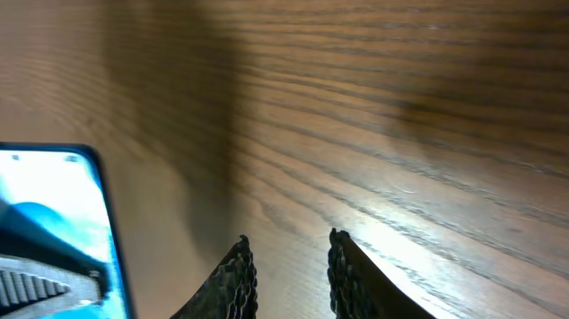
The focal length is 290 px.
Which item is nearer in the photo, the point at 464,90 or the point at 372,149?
the point at 464,90

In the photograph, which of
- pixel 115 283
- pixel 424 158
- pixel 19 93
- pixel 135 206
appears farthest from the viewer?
pixel 19 93

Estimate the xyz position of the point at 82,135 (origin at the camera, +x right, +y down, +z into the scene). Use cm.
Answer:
(-24.1, -2.8, 34.1)

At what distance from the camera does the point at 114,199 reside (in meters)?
0.316

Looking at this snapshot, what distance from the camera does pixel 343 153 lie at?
0.494ft

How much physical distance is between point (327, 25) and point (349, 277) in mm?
121

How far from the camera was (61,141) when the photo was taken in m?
0.384

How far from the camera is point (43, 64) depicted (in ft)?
1.243

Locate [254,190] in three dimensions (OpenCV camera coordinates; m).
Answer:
(-0.020, 0.020, 0.191)

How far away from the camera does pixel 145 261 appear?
297mm

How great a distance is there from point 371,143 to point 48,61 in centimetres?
43.1

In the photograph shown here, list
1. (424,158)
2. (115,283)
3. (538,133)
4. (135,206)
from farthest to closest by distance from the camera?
(135,206), (115,283), (424,158), (538,133)

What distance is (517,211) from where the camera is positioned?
0.368 feet

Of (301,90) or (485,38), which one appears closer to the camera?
(485,38)

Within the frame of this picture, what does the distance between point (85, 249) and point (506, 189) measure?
194mm

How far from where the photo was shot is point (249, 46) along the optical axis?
17.5cm

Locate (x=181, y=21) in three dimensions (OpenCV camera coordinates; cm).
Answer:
(-7.4, -9.9, 20.7)

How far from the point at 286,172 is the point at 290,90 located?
47 mm

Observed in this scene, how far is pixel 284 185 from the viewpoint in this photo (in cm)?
17.5

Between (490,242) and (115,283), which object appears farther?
(115,283)

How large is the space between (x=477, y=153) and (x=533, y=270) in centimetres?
4.9

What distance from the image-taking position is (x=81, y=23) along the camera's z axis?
29.8cm

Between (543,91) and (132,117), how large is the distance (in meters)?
0.284
